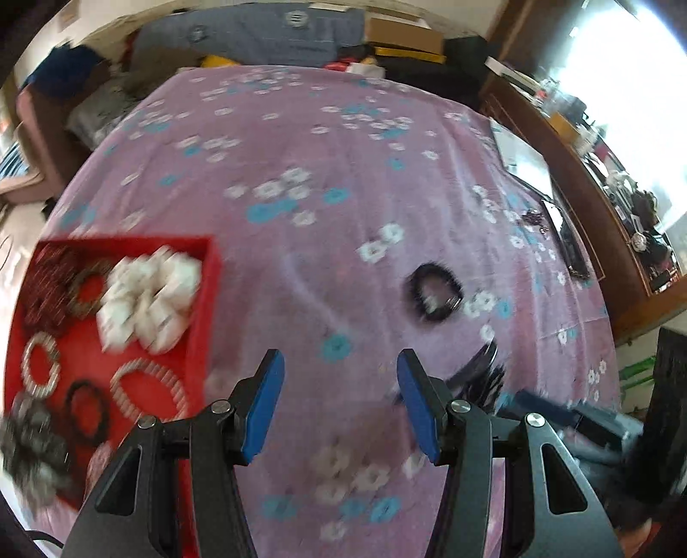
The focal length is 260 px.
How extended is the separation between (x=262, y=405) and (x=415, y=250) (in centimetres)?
21.2

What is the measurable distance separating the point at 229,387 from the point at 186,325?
2.08 inches

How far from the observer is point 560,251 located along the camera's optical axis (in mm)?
328

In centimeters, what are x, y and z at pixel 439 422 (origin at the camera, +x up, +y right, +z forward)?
(-4.1, 3.0, 7.0)

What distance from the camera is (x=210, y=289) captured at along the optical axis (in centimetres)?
17.8

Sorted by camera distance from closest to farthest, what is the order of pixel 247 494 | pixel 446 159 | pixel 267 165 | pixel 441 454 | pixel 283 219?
pixel 441 454 → pixel 247 494 → pixel 283 219 → pixel 267 165 → pixel 446 159

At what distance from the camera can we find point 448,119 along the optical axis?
41.6 cm

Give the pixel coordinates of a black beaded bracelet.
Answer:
[436,298]

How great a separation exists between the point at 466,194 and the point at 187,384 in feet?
1.208

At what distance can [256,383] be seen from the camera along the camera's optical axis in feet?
0.295

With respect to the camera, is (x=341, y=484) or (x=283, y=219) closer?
(x=341, y=484)

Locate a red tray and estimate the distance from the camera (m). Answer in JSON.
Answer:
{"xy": [213, 296], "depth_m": 0.186}

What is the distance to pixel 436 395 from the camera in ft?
0.269

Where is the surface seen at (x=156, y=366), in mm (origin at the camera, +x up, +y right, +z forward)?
(-59, -139, 155)

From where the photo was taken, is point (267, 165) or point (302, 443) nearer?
point (302, 443)

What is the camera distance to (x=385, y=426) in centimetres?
17.6

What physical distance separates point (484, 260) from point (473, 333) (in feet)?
0.305

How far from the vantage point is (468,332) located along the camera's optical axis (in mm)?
225

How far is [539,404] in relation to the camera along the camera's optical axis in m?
0.144
